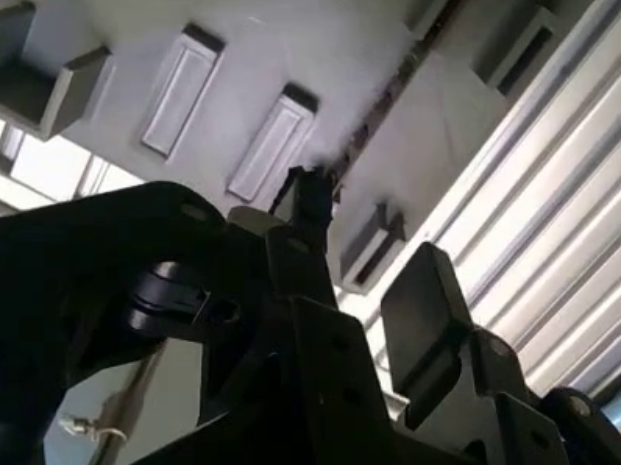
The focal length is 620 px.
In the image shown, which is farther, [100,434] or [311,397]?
[100,434]

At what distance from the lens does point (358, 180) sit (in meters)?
0.29

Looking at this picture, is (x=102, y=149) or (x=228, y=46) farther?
(x=102, y=149)

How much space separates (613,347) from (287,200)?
269mm

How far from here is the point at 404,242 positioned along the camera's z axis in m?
0.29

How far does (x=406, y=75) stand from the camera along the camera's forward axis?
0.27 m

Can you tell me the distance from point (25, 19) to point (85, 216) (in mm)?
200

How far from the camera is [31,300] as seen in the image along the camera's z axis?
7.8cm

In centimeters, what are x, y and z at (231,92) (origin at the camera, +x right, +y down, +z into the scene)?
(-3.4, -6.0, 27.3)

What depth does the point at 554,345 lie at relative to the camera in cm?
33.4

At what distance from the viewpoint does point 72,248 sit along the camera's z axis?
3.53 inches

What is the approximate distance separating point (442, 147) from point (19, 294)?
0.745 ft

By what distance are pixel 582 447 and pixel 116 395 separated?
0.47 m

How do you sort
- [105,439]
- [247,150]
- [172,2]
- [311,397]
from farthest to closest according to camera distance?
[105,439] > [247,150] > [172,2] > [311,397]

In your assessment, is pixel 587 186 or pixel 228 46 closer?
pixel 228 46

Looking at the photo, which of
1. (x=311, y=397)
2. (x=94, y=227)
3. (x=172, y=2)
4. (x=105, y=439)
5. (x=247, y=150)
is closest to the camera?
(x=311, y=397)

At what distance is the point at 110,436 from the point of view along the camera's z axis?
0.49 meters

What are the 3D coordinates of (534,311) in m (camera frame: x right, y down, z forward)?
(0.121, 0.042, 0.325)

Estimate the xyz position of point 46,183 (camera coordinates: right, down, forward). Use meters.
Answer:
(-0.128, -0.024, 0.307)

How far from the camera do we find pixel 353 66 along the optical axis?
0.27 metres

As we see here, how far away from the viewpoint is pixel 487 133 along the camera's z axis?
27.5 cm

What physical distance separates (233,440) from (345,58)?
0.706 ft

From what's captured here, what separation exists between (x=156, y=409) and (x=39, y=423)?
463 millimetres
